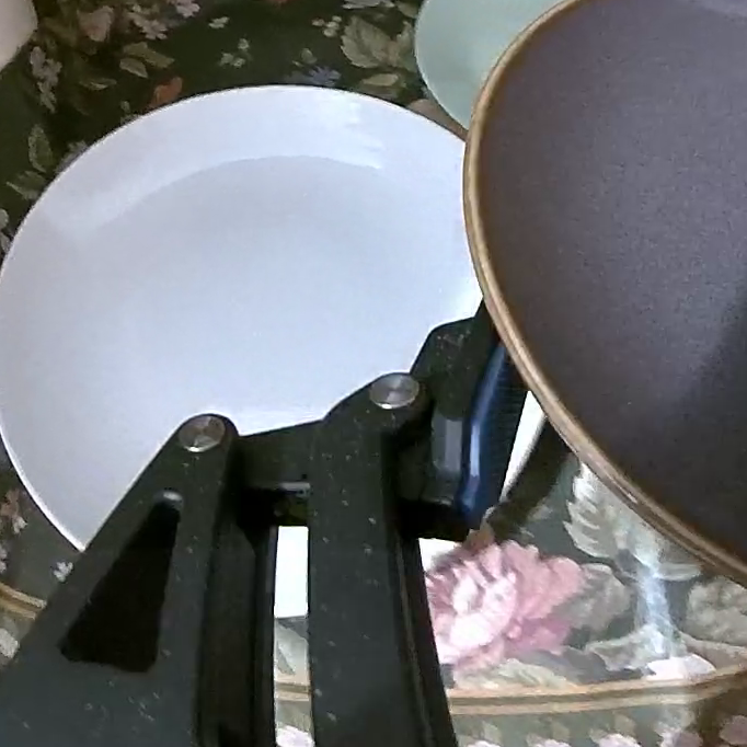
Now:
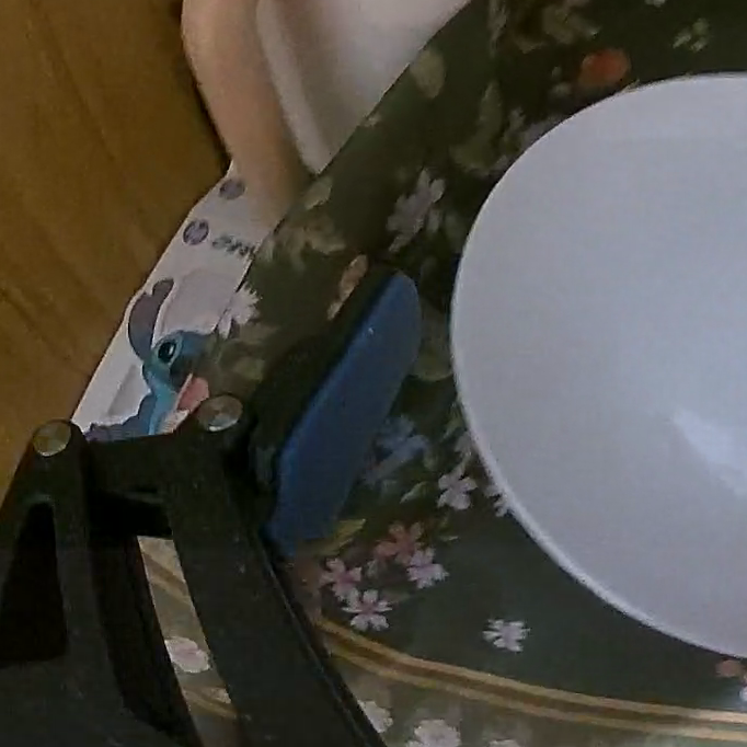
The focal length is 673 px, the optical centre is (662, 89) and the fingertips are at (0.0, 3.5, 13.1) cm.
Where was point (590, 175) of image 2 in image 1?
[85, 206]
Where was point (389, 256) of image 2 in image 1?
out of view
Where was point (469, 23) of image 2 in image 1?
[10, 79]
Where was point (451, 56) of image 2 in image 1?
out of view
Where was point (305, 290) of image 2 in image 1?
out of view
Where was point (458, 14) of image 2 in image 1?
[1, 72]
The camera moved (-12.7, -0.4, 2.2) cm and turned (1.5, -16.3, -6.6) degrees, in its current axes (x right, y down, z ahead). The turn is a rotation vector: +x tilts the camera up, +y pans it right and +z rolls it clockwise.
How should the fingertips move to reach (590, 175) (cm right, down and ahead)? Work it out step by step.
In image 1: (85, 206)
Lens distortion: too large to triangulate
Estimated depth ≈ 21.0 cm
Right of the camera = (x - centre x) * depth / focal length = (590 - 662) * 21.0 / 673 = -2.2 cm
Down from the camera = (y - centre y) * depth / focal length = (175 - 89) * 21.0 / 673 = 2.7 cm
From the fingertips = (right, down, depth) - fingertips = (-2.2, 2.7, 21.0) - (0.0, 3.5, 13.1) = (-2.2, -0.8, 7.9) cm
Between the fingers? no
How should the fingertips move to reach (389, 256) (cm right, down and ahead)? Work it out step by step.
In image 1: out of view, so can't triangulate
Estimated depth ≈ 17.0 cm
Right of the camera ≈ -7.5 cm
Down from the camera ≈ 4.6 cm
From the fingertips = (right, down, depth) - fingertips = (-7.5, 4.6, 17.0) - (0.0, 3.5, 13.1) = (-7.5, 1.1, 3.9) cm
Between the fingers? no
